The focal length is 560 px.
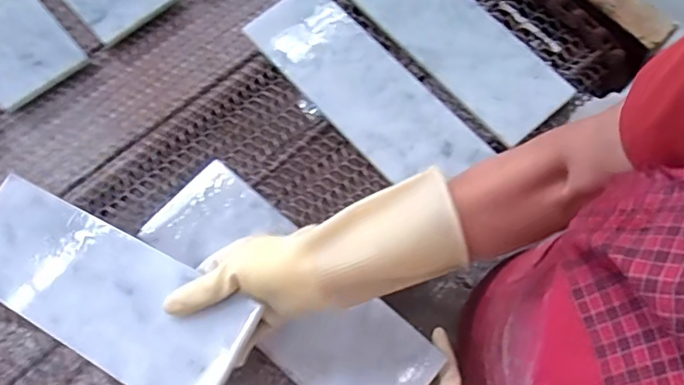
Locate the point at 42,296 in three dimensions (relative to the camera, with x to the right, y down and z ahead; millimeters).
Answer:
(-264, 92, 500)

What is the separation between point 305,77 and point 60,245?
307 millimetres

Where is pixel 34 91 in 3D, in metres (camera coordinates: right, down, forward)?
(-0.343, -0.113, 0.641)

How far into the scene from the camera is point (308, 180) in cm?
61.2

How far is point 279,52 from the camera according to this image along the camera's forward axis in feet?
2.157

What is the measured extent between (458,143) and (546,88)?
0.124 meters

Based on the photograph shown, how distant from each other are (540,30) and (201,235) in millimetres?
465

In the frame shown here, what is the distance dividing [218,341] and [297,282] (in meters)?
0.083

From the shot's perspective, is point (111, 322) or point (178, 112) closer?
point (111, 322)

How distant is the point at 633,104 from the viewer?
0.995ft

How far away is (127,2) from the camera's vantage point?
0.695 meters

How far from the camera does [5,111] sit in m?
0.647

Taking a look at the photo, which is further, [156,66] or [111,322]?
[156,66]

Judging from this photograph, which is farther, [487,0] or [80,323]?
[487,0]

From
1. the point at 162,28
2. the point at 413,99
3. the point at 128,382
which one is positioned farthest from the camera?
the point at 162,28

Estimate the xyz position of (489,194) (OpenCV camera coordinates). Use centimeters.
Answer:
(10.7, 0.2, 39.8)

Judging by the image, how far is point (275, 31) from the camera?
2.186ft

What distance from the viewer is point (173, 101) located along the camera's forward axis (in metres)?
0.650

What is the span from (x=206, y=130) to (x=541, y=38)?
412 millimetres

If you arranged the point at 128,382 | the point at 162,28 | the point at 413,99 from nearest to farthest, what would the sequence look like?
the point at 128,382 → the point at 413,99 → the point at 162,28

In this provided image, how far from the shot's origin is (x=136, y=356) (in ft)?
1.472

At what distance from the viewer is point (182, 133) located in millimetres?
638

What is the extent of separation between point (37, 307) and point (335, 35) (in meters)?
0.417
